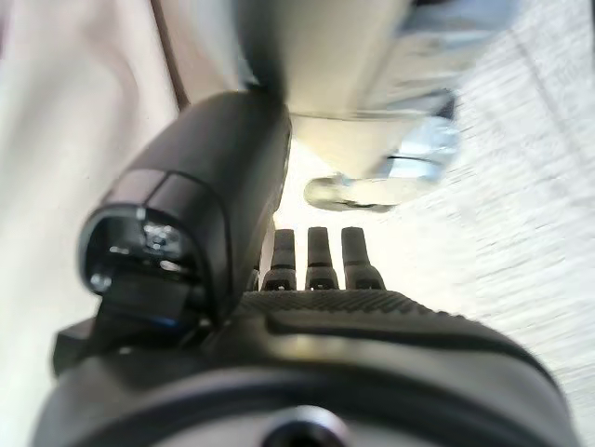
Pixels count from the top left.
[request] How far is the point at (x=548, y=244) from me, looking through this camera? Reply in plain English.
[reply] The camera is 0.493 meters from the point at (x=548, y=244).
[request] In this photo, does the point at (x=526, y=310) lie less than 0.2 meters from the point the shot was taken from?
[reply] No
[request] For this image, is the point at (x=42, y=174) less than 0.2 meters away from the camera?
[reply] No
[request] Find the depth of the point at (x=548, y=323). Reply in plain English.
[reply] I'd say 0.492 meters.
[request] delta depth the point at (x=499, y=318) vs the point at (x=43, y=241)? Reply in plain English.
[reply] Estimated 0.221 meters.
[request] What's the range from the camera to the point at (x=485, y=64)? Reply in plain English.
[reply] It's roughly 0.522 meters from the lens.
